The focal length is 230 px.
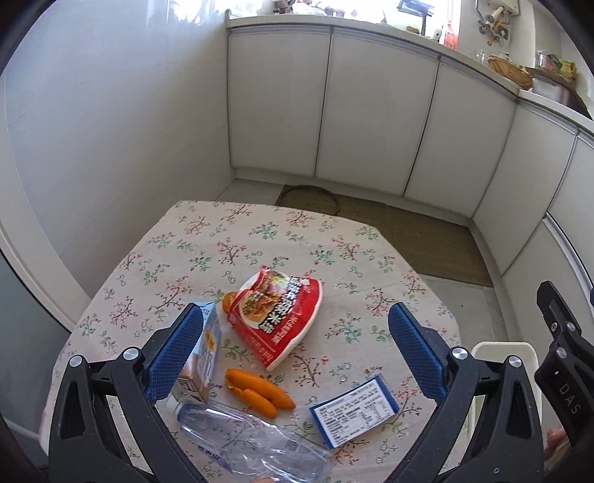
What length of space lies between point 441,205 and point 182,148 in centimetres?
108.3

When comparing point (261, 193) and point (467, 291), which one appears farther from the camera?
point (261, 193)

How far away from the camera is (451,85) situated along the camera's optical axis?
0.547m

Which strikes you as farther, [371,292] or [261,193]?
[261,193]

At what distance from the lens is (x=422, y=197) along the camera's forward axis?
90.2cm

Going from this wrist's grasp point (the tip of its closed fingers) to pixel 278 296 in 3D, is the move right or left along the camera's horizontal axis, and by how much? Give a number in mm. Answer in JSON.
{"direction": "left", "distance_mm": 21}

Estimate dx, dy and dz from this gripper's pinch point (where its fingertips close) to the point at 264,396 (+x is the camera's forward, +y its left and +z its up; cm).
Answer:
(8.0, 3.6, -13.4)

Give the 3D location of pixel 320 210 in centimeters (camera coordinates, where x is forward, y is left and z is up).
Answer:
(93.3, -9.8, 13.2)

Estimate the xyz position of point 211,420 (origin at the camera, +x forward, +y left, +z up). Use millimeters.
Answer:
(170, 87, -180)

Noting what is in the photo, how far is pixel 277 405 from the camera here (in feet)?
0.679

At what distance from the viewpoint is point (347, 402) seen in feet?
0.669

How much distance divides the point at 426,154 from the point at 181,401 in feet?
3.337

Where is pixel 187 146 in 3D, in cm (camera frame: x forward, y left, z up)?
(66.3, 36.8, 32.4)

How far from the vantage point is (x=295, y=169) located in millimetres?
968

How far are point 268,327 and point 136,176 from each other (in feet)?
1.735

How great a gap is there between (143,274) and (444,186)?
108.5cm

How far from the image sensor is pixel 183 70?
0.487 meters

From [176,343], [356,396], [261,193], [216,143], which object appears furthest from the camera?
[261,193]

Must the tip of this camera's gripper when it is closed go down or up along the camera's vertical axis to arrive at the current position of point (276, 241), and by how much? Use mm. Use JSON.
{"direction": "up", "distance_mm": 38}

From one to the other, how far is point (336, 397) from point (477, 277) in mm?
865

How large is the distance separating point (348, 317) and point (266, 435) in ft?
0.639

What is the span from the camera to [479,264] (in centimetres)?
76.9

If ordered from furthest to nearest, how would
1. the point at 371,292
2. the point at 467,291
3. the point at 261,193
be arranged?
the point at 261,193
the point at 467,291
the point at 371,292

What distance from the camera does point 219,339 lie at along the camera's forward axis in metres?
0.262

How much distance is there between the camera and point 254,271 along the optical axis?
1.137ft

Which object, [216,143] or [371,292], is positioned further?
[216,143]

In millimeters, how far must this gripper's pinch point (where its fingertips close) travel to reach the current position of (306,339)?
176
